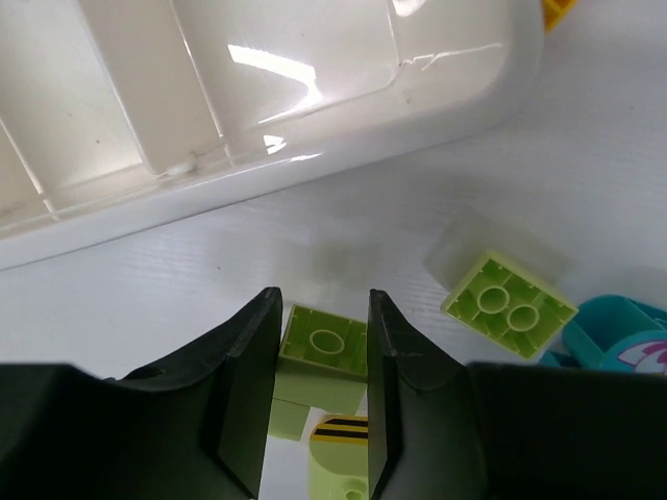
Estimate the distance that separates the point at (x=359, y=285) and the lime brick at (x=324, y=349). Use centimetres. Round it. Tell me briefly.
Around 5 centimetres, point to point.
In the actual world, the point at (x=400, y=394) is how far from the point at (x=621, y=226)? Use centimetres. Round it. Tell me briefly.
Straight line: 17 centimetres.
Okay, the lime brick at (x=324, y=349) versus the point at (x=64, y=299): which one's closer to the camera? Answer in a sentence.
That's the lime brick at (x=324, y=349).
